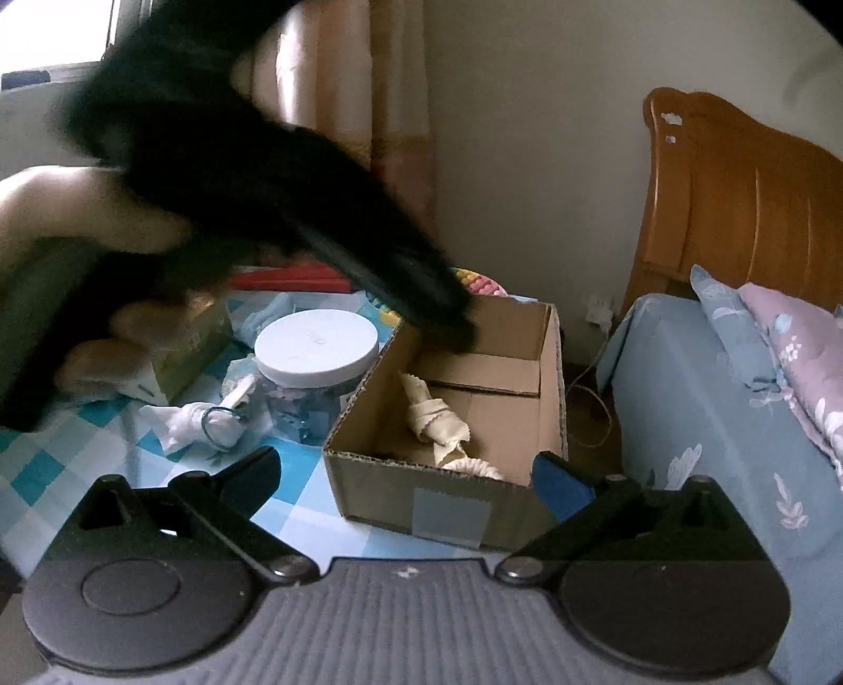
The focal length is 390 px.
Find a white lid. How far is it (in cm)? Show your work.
Location: (314, 348)
Edges: (255, 352), (377, 344)
Apparent size = sqrt((377 - 255)**2 + (352 - 344)**2) = 122 px
Physical size ~ 9.2 cm
Distance from the camera = focal length * physical size / apparent size = 390 * 9.2 / 122 = 29.4 cm
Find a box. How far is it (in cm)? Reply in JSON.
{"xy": [505, 389], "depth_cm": 35.1}
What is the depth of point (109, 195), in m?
0.06
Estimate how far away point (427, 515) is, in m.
0.21
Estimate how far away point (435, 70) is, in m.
0.91
